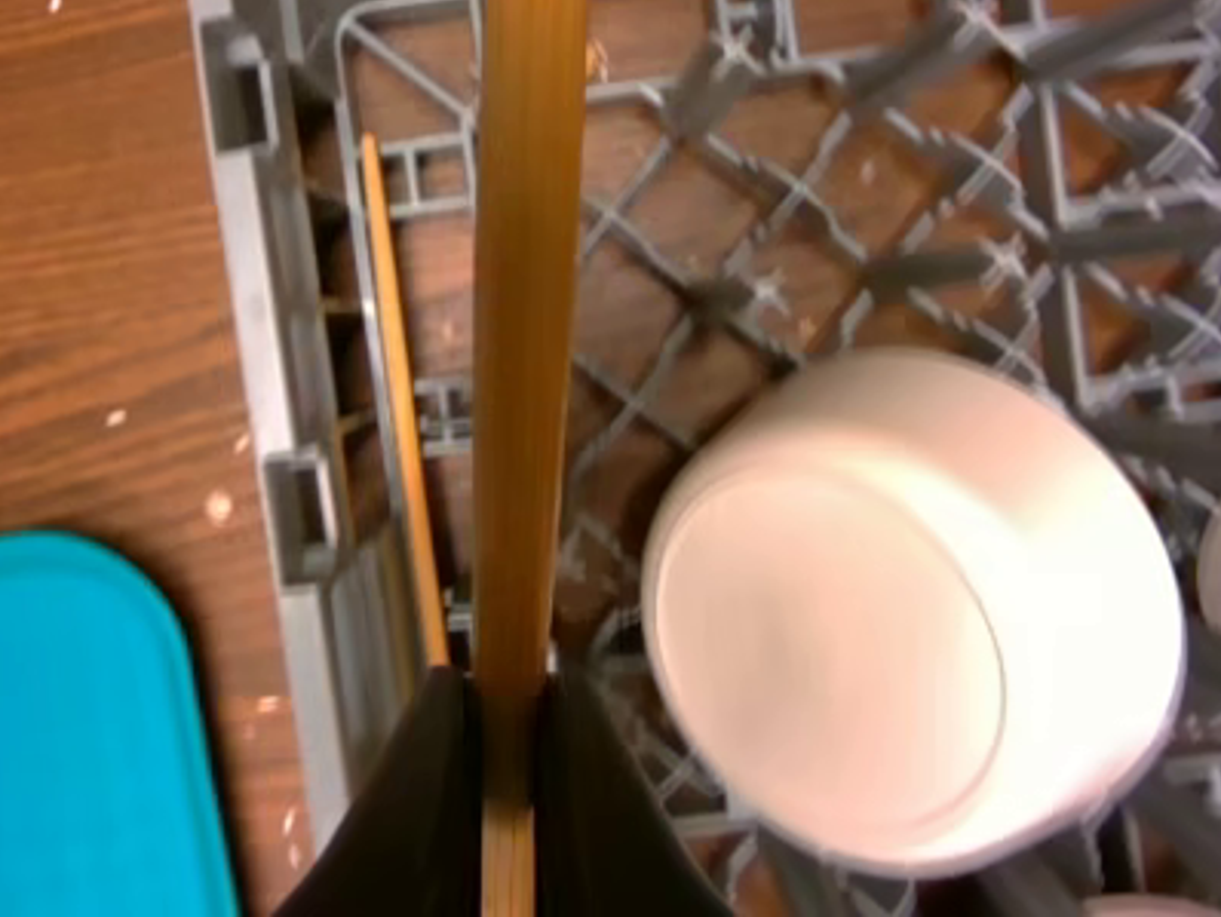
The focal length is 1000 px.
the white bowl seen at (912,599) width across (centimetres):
11
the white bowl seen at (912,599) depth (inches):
8
